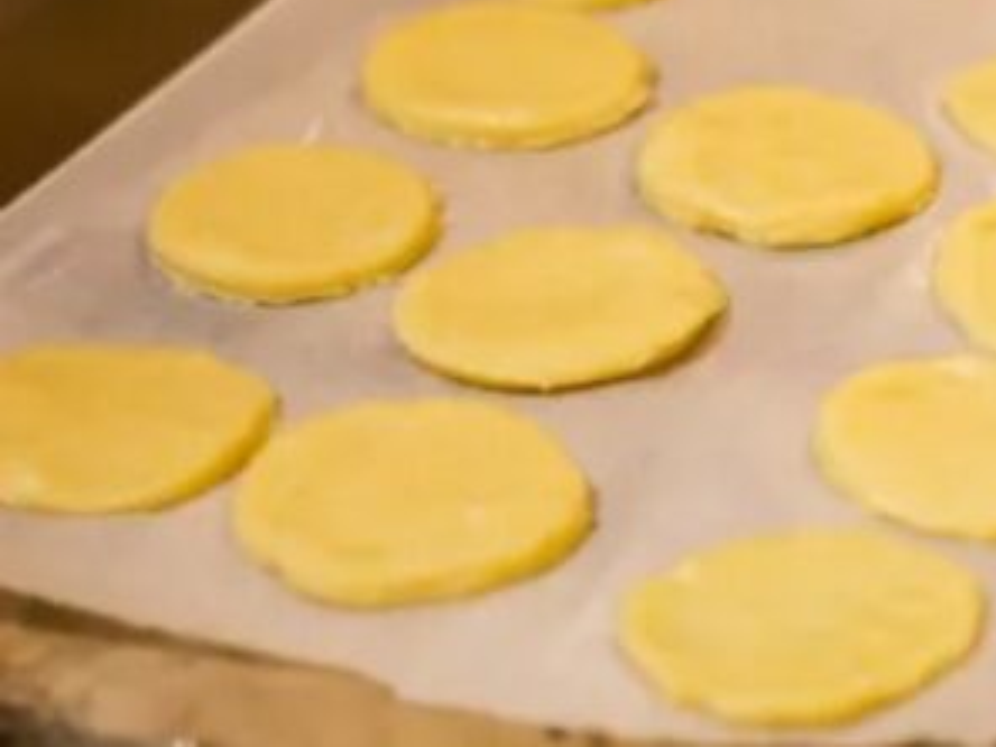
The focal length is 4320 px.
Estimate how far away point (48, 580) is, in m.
0.920
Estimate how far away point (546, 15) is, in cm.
118.5
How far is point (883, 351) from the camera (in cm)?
101.8
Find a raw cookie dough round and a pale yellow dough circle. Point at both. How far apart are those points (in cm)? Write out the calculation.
Raw cookie dough round: at (412, 503), depth ≈ 94.2 cm
Pale yellow dough circle: at (802, 627), depth ≈ 90.1 cm
Offset in the image plane ≈ 9.0 cm
Depth offset = 94.2 - 90.1 = 4.1 cm
Distance = sqrt(offset in the image plane^2 + depth offset^2) = sqrt(9.0^2 + 4.1^2) = 9.9 cm
